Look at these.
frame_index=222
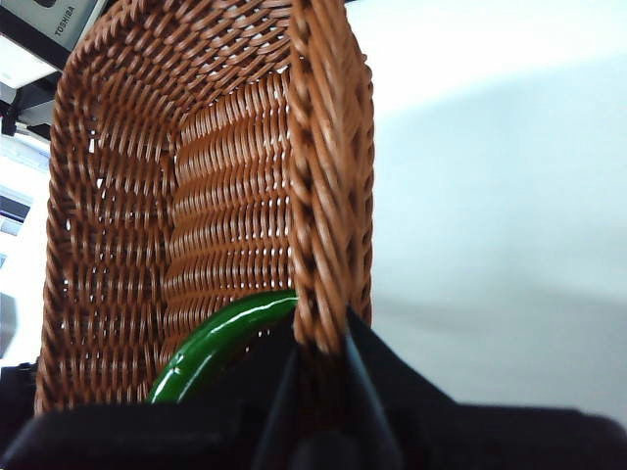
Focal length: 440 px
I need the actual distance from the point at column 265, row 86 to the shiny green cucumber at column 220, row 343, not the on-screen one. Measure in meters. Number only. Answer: 0.134
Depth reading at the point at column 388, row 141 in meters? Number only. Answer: 0.383
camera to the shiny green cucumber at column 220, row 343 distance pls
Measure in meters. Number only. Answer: 0.168
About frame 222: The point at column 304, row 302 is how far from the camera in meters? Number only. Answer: 0.110
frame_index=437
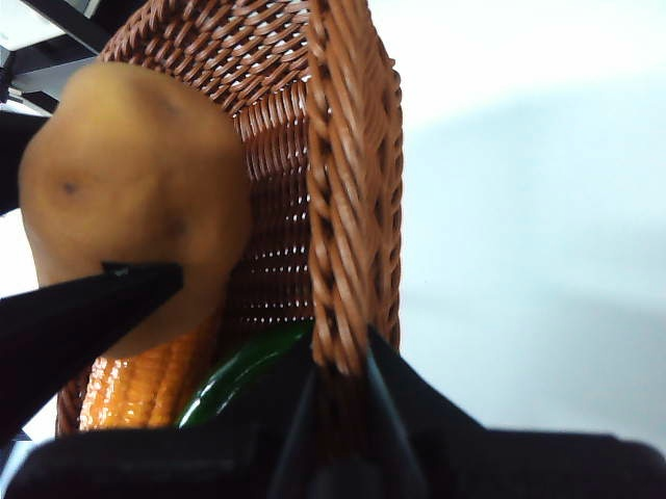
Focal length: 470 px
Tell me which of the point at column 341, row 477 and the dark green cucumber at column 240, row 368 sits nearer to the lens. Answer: point at column 341, row 477
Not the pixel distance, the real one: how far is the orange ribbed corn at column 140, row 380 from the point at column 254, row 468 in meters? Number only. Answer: 0.146
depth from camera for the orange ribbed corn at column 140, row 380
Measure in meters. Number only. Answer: 0.188
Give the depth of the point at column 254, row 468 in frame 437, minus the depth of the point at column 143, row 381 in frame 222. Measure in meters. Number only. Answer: -0.180
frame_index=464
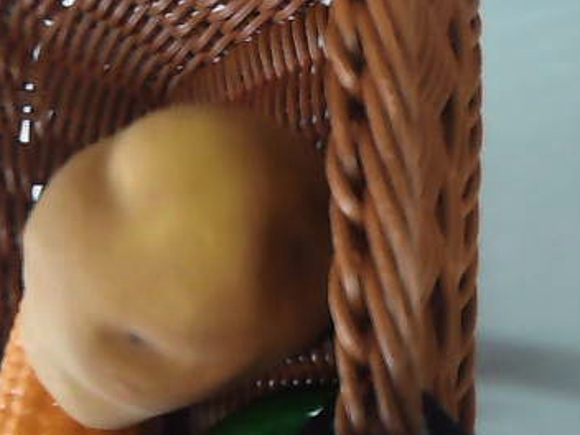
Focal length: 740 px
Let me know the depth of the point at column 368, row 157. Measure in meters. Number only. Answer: 0.113
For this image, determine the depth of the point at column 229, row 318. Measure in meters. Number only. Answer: 0.167
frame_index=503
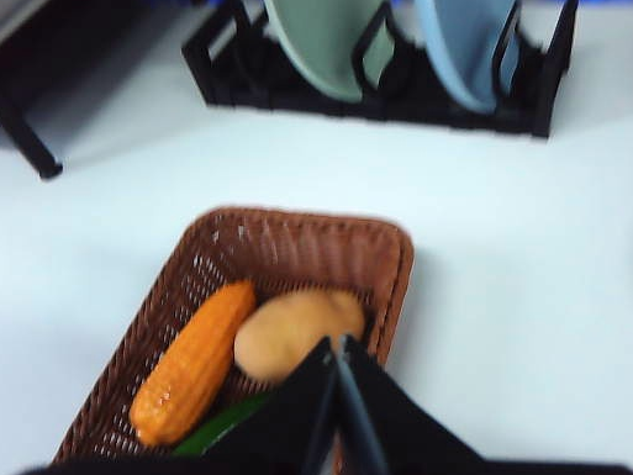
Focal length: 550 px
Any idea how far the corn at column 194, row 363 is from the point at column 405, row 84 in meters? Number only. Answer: 0.380
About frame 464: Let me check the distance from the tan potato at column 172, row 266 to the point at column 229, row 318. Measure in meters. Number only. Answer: 0.017
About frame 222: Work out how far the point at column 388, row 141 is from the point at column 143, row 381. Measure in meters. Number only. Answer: 0.264
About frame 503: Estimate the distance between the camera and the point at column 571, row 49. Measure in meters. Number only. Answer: 0.609
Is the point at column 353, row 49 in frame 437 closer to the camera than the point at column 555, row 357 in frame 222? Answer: Yep
